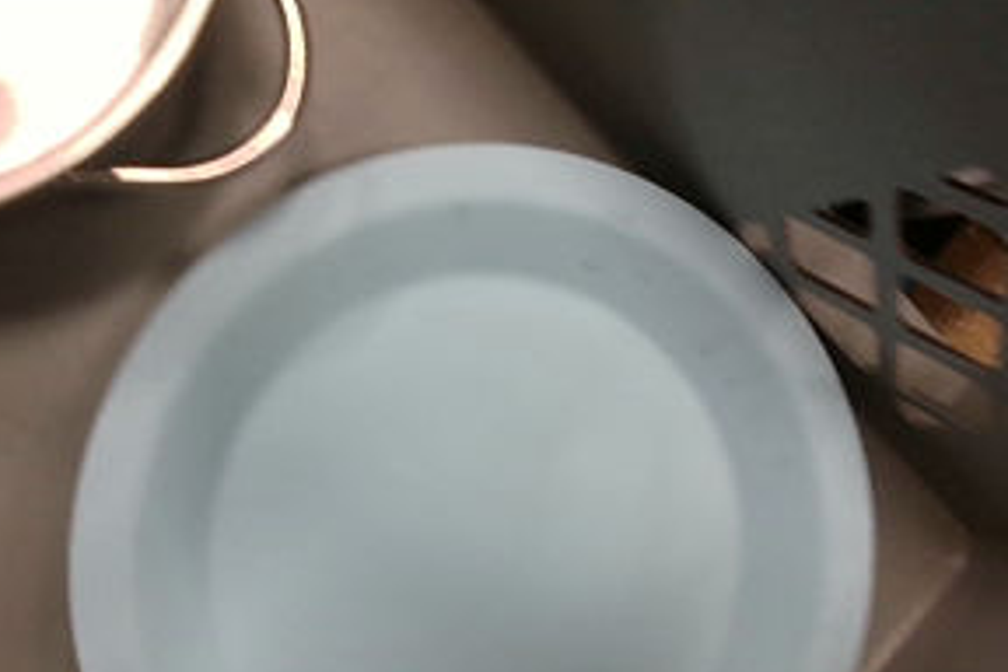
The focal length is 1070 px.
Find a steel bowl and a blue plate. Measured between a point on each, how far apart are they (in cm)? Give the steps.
Steel bowl: at (29, 85), depth ≈ 20.3 cm
Blue plate: at (449, 495), depth ≈ 22.5 cm
Offset across the image ≈ 11.2 cm
Depth offset = 22.5 - 20.3 = 2.2 cm
Distance = sqrt(offset across the image^2 + depth offset^2) = sqrt(11.2^2 + 2.2^2) = 11.4 cm
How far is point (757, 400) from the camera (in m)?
0.232
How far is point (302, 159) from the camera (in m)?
0.217
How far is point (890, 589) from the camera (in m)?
0.251
